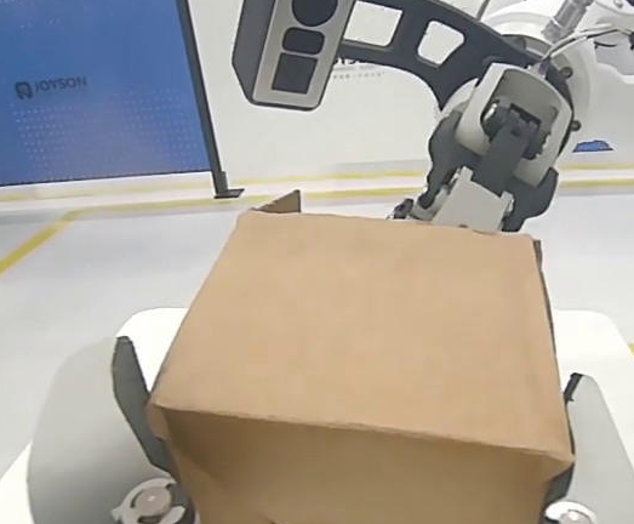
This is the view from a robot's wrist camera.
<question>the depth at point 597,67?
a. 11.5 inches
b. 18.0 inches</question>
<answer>a</answer>
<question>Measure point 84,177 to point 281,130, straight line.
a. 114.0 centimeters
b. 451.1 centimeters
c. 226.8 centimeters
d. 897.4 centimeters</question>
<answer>a</answer>
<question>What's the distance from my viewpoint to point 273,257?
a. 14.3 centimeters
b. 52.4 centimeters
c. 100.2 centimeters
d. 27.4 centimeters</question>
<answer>a</answer>
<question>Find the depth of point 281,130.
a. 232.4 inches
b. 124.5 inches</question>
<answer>b</answer>
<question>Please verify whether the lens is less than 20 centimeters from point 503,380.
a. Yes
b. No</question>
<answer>a</answer>
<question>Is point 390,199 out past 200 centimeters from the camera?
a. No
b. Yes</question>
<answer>b</answer>
